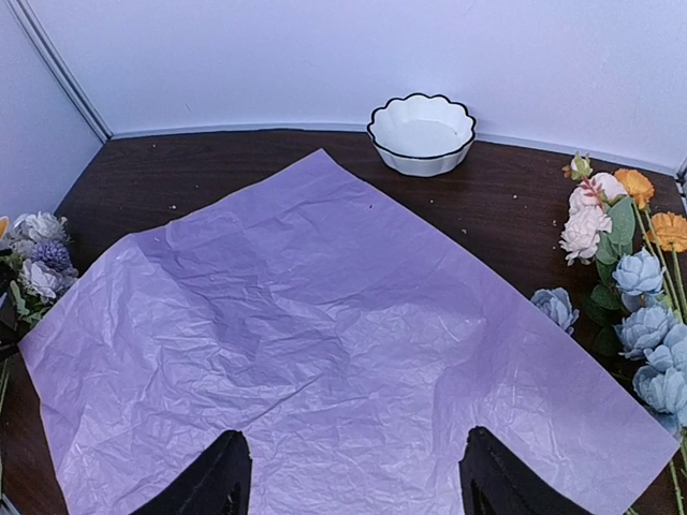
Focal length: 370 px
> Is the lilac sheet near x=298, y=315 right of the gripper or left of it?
Looks like left.
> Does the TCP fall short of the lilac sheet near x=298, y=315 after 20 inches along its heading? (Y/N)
N
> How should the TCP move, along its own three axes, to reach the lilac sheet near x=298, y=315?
Shift 2.1 inches left, 4.7 inches down and 10.0 inches forward.
